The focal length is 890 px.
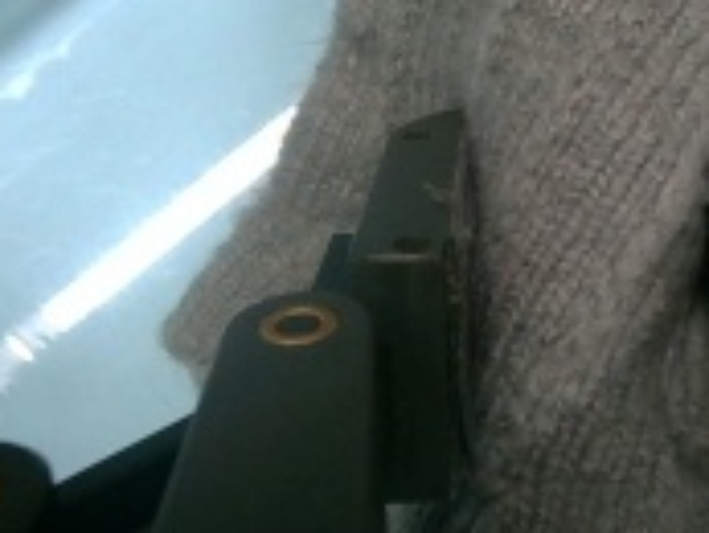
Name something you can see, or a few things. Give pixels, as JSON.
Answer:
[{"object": "clear plastic sheet", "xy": [34, 182]}]

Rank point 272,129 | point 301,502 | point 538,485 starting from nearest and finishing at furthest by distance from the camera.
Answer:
point 301,502
point 538,485
point 272,129

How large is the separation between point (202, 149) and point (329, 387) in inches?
3.61

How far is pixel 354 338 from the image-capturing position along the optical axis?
7.2cm

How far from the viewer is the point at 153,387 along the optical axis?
0.149m

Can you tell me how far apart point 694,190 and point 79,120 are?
0.106m

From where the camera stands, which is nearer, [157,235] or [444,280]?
[444,280]

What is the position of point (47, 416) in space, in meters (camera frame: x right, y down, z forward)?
(-0.047, 0.023, 0.151)

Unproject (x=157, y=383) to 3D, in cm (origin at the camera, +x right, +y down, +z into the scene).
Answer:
(-3.0, 1.8, 14.9)

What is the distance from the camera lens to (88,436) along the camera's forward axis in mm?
150

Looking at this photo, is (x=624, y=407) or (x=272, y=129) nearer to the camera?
(x=624, y=407)

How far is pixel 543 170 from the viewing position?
0.090 metres

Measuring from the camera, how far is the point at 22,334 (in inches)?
6.04

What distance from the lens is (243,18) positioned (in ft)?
0.503

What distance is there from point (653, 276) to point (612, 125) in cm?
1.6

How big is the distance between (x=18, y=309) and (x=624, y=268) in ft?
0.342

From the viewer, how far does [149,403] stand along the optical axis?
14.9 cm

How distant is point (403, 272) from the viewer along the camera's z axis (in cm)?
7.6
